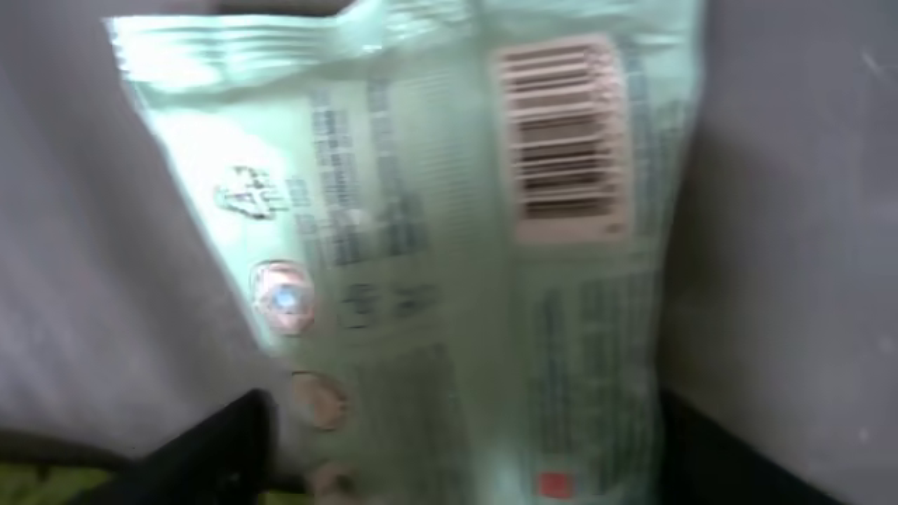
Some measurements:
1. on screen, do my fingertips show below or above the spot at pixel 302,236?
Below
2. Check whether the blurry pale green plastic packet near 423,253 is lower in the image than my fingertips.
Nope
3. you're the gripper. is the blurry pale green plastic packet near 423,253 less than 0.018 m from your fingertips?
Nope
